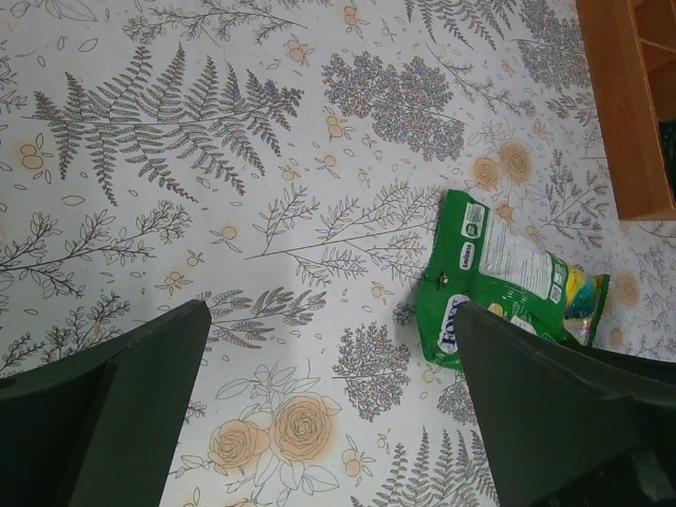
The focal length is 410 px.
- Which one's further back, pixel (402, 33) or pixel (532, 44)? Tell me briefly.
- Pixel (532, 44) is farther.
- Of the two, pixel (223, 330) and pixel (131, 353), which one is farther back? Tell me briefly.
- Pixel (223, 330) is the farther one.
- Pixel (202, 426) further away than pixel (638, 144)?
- No
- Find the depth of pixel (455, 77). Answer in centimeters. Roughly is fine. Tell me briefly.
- Somewhere near 35 cm.
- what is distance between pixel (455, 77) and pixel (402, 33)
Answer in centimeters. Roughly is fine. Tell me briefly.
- It's about 6 cm.
